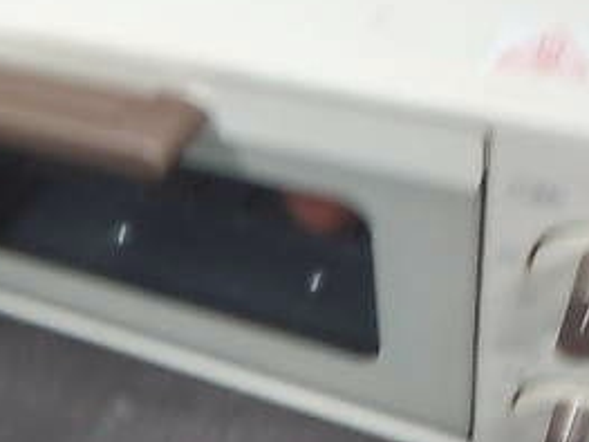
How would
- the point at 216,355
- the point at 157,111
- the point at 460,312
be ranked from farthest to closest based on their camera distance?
the point at 216,355, the point at 460,312, the point at 157,111

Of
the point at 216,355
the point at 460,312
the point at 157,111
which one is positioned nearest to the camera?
the point at 157,111

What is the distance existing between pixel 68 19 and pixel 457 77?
0.383ft

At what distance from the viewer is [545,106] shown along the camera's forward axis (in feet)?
0.83

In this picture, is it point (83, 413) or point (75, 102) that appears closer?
point (75, 102)

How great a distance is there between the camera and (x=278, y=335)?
0.38 meters

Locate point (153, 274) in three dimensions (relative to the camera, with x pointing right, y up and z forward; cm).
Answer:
(-6.7, -2.5, 47.5)

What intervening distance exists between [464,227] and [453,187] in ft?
0.05

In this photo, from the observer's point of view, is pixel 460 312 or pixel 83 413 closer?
pixel 460 312

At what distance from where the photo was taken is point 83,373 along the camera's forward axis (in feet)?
1.51

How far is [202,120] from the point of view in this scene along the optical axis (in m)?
0.29

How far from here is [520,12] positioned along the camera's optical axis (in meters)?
0.28

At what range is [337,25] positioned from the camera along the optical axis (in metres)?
0.28

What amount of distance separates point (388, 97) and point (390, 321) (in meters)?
0.10

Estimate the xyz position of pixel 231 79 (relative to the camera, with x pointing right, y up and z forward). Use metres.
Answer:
(-0.017, 0.039, 0.281)

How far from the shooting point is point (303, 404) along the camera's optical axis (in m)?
0.41

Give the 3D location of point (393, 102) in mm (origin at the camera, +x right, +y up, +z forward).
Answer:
(25, 30, 263)

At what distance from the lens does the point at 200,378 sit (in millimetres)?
451

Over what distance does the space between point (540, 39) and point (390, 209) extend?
0.06 meters

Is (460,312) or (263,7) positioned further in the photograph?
(460,312)

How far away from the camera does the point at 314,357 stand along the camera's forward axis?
38.2 centimetres

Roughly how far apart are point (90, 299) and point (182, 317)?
1.95 inches

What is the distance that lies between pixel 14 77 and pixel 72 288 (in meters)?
0.14
